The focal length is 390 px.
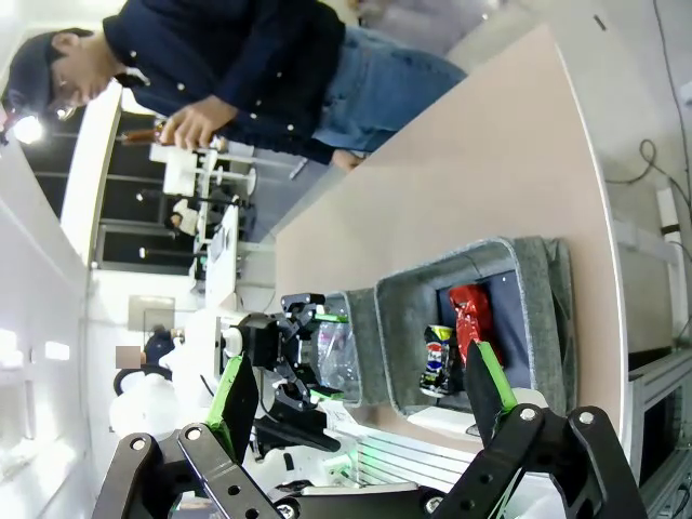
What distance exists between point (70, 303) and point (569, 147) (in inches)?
216.51

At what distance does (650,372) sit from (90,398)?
20.778ft

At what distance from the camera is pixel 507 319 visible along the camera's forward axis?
494 millimetres

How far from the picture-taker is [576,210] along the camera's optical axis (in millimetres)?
410

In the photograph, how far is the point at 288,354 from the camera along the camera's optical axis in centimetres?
50.1

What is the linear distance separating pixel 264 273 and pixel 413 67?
8.886ft

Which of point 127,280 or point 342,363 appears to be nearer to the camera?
point 342,363

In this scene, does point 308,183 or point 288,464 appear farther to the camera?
point 308,183

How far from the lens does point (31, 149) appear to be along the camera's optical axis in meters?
4.499

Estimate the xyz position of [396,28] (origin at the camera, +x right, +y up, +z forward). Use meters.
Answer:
(0.347, 1.641, 2.346)

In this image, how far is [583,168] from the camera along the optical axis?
40.0 centimetres

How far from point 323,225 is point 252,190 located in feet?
14.921

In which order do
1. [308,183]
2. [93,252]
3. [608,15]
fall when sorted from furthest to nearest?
[93,252], [308,183], [608,15]

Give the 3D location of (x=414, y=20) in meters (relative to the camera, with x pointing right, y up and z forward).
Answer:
(0.440, 1.581, 2.143)

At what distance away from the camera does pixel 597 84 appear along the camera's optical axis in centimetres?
111.7

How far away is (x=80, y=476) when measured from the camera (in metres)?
3.575

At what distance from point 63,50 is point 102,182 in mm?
5912

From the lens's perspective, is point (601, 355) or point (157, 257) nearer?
point (601, 355)

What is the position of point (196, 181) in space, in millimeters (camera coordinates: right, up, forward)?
(-2012, 1171, 4974)

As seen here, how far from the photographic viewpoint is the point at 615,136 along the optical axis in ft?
3.513

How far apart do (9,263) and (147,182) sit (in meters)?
3.611

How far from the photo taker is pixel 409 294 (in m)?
0.628

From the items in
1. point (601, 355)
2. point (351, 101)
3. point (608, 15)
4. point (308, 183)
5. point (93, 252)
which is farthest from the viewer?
point (93, 252)
